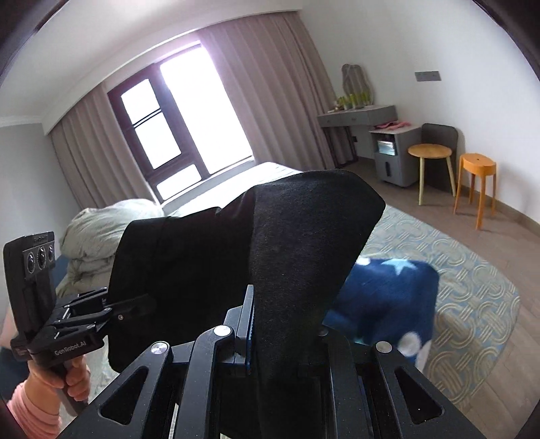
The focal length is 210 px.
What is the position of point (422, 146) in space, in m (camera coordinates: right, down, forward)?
(1.341, -0.816, 1.388)

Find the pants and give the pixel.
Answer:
(304,230)

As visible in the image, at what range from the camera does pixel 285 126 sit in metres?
2.306

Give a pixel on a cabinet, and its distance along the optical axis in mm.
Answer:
(395, 152), 1556 mm

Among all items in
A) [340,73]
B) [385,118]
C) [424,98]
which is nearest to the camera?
[424,98]

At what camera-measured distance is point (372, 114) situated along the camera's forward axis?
62.08 inches

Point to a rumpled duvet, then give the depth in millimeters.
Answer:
(98, 230), 792 millimeters

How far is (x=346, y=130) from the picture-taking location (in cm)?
252.6

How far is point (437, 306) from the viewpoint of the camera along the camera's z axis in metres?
0.251

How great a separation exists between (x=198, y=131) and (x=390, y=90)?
7.345 feet

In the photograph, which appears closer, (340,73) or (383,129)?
(383,129)

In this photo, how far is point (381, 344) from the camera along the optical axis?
6.7 cm

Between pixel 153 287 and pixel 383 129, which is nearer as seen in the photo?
pixel 153 287

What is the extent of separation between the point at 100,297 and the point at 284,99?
267.8 centimetres

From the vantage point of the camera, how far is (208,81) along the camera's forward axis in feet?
6.269

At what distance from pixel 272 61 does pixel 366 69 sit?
1.139 metres

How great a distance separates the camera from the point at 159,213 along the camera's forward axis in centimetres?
123.3

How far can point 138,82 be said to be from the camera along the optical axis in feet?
5.245

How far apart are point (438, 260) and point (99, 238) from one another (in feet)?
4.226

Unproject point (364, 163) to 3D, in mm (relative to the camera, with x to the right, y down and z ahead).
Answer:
(1252, -1003, 2543)
